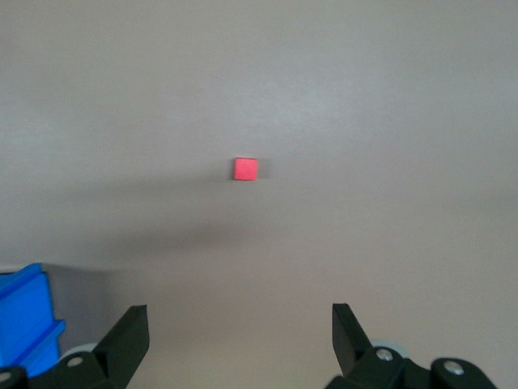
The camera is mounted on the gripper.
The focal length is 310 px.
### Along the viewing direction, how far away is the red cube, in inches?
20.8

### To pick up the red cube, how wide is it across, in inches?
1.5

